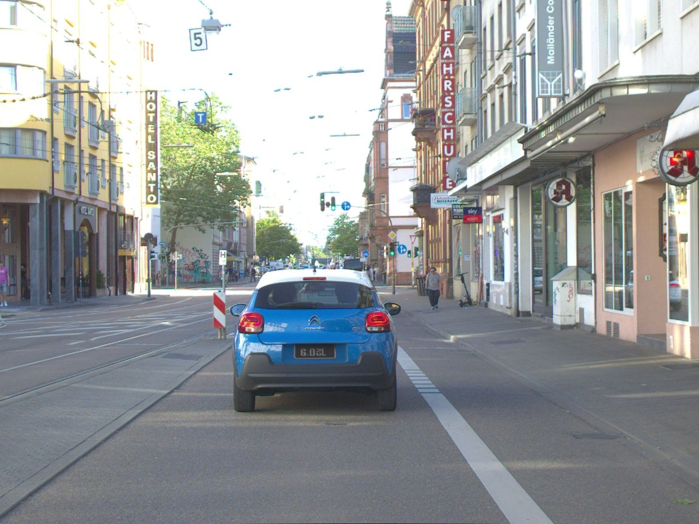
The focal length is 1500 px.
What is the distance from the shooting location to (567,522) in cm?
894

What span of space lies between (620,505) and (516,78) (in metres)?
36.4

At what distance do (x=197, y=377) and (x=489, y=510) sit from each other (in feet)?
38.1

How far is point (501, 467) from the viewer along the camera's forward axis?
11416 millimetres

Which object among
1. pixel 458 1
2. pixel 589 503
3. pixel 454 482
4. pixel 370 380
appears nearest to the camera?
pixel 589 503

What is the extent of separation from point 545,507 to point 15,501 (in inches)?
133

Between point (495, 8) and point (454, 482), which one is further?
point (495, 8)

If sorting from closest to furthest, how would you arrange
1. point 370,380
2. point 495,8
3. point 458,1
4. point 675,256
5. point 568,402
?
point 370,380
point 568,402
point 675,256
point 495,8
point 458,1

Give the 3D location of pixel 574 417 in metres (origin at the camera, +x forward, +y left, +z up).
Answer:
(15.30, -2.31, -1.58)

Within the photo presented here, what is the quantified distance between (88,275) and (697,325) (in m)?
55.5

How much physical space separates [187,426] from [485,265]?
42.9 meters

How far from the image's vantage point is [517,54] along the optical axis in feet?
148

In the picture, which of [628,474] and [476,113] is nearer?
[628,474]

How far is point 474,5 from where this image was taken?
6027cm

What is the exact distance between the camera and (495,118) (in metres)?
51.9

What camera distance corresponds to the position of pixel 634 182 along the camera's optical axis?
26.5 meters

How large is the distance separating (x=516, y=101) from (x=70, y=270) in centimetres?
3085

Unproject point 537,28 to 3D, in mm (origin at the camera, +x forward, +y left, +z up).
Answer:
(40032, -5037, 6219)

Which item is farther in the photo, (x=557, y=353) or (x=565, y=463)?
(x=557, y=353)

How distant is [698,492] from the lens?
10.1 m

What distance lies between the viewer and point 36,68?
64.2 m

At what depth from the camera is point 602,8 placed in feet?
97.7

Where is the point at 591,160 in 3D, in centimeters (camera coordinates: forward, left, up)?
(3079, -498, 209)
